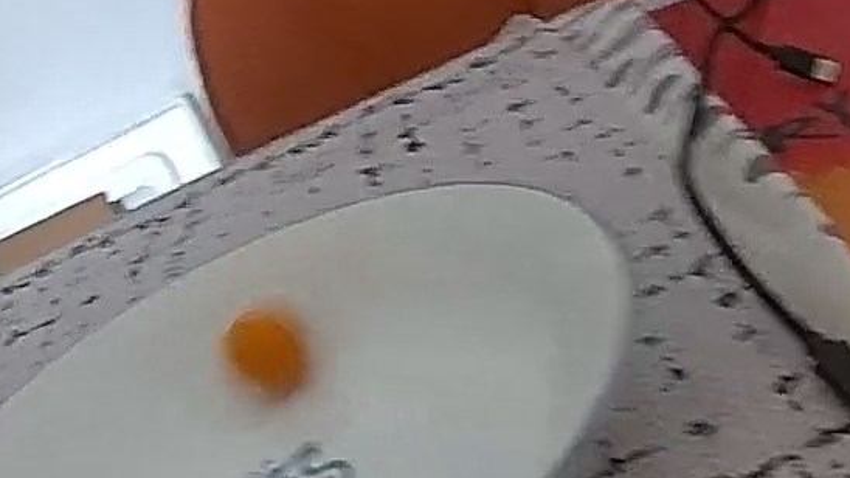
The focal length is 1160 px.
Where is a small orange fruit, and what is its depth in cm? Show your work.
Position in the image: (264, 342)
Edge pixels: (237, 316), (304, 383)
Span in the image = sqrt((304 - 237)**2 + (383 - 316)**2) = 95 px
True span ~ 2.8 cm
Distance = focal length * true span / span in the image = 1160 * 2.8 / 95 = 34.2 cm
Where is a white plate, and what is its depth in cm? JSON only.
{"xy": [461, 314], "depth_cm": 30.5}
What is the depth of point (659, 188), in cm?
34.7
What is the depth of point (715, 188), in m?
0.314
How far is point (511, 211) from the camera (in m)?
0.299
